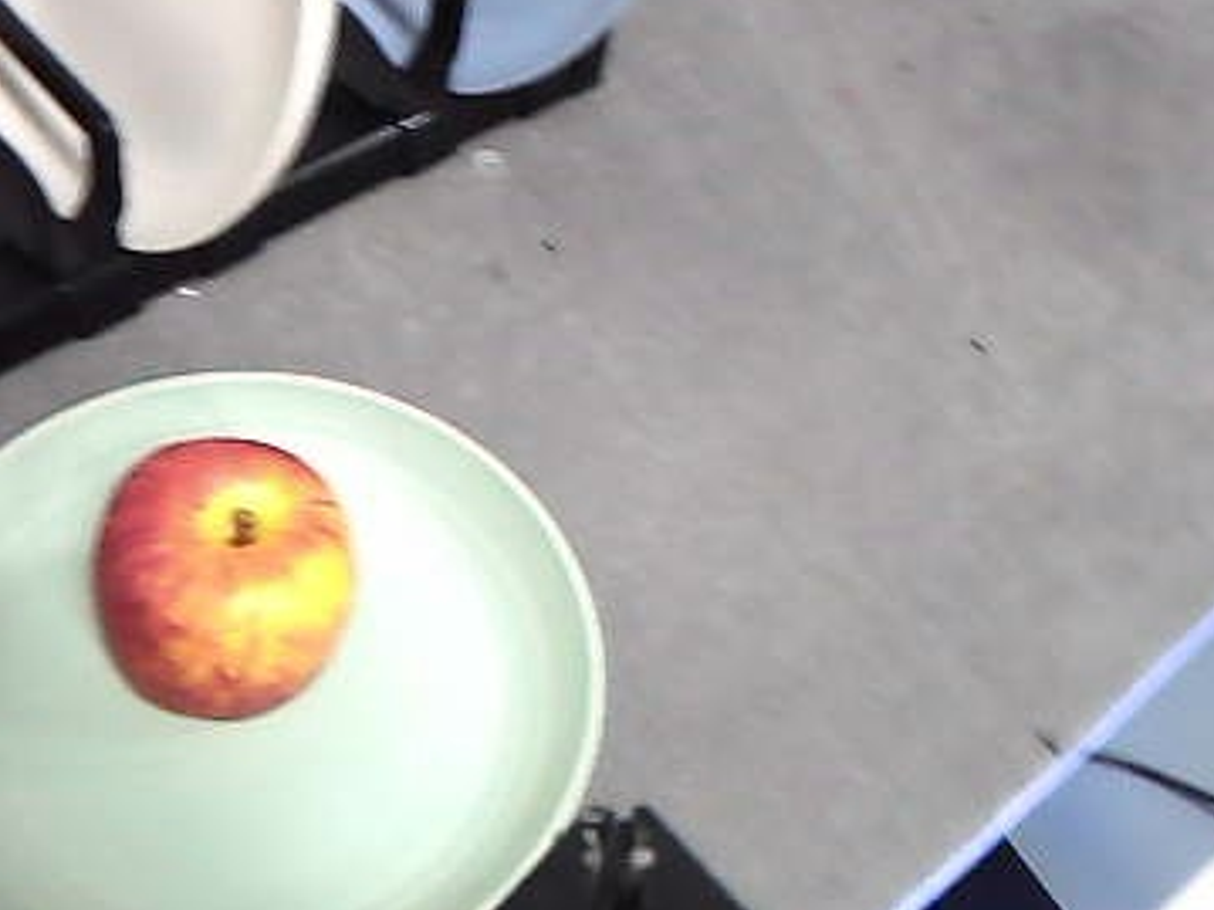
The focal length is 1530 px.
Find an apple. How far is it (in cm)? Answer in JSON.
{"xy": [228, 580], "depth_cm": 40.9}
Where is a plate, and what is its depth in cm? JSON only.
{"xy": [295, 854], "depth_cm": 42.8}
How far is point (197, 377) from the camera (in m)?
0.478
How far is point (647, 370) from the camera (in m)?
0.545
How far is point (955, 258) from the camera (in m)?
0.598
